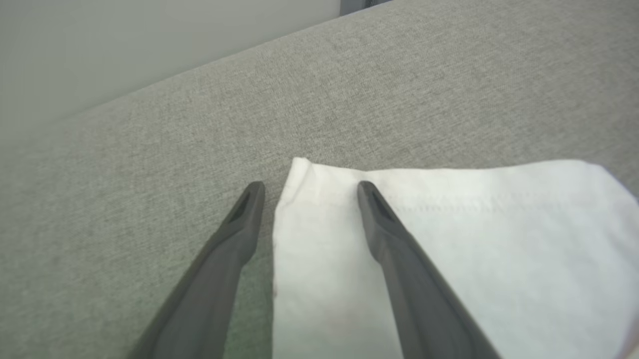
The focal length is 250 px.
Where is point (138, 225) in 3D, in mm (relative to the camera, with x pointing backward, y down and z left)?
(-98, 21, 74)

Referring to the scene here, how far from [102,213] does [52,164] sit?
0.047 meters

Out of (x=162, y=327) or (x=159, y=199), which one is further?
(x=159, y=199)

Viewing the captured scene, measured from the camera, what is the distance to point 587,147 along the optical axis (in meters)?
0.097

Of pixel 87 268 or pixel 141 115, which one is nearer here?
pixel 87 268

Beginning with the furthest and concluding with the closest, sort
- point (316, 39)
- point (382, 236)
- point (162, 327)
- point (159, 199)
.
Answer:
point (316, 39) > point (159, 199) > point (382, 236) > point (162, 327)

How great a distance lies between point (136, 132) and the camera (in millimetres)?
117

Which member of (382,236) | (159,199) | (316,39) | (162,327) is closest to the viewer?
(162,327)

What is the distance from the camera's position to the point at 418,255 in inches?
2.76

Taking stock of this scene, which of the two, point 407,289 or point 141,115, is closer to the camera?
point 407,289

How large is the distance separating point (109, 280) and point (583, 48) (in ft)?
0.777

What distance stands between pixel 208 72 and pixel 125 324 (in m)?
0.118

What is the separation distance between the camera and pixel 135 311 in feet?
0.276

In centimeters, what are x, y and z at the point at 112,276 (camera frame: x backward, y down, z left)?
(-8.9, 3.9, 7.9)

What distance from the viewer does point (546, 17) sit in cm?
12.5

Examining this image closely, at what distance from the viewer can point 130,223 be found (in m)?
0.098

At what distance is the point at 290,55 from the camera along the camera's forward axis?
0.423ft

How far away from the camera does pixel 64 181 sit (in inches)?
4.28

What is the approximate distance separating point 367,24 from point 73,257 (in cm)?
17.7

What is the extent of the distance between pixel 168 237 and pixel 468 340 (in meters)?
0.102

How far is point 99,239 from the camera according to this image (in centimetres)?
9.5

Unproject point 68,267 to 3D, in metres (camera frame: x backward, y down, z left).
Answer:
(-0.091, 0.037, 0.099)

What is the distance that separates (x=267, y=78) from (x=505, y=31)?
128 mm
